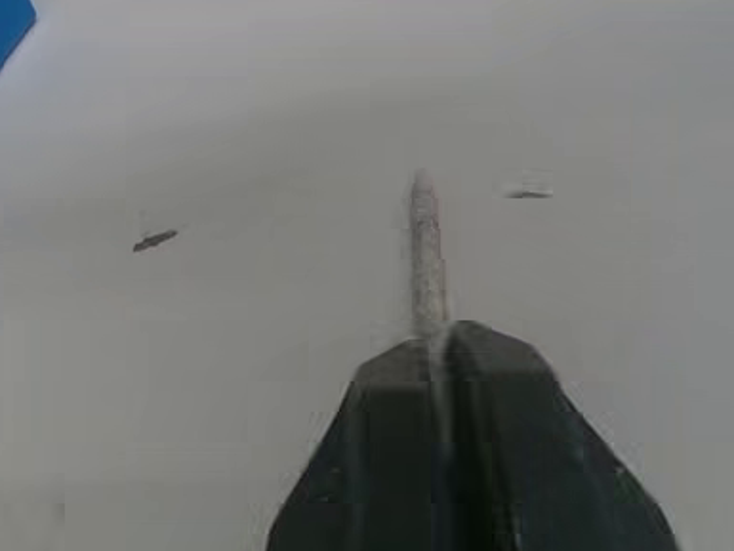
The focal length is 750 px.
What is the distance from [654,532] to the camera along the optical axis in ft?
0.212

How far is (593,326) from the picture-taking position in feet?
0.348

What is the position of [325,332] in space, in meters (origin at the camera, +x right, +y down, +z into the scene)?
(-0.006, 0.008, 0.111)

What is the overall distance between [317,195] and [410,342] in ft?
0.128

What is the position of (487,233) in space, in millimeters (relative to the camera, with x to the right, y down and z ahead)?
(19, -7, 119)

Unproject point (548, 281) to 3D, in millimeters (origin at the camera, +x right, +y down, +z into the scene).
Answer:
(27, 1, 112)

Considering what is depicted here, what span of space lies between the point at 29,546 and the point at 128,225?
5.5cm

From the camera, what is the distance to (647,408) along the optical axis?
9.7 centimetres

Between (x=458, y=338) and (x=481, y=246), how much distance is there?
27 mm

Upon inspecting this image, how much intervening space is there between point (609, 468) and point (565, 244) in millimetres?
52

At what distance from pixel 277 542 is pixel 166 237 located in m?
0.073

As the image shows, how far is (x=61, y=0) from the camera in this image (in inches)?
7.16

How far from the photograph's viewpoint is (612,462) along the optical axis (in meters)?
0.071

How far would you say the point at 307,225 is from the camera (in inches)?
4.91

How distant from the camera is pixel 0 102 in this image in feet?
0.520

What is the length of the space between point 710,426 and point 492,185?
2.02 inches

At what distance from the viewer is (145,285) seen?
0.121 meters

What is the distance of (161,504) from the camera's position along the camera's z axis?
0.319ft
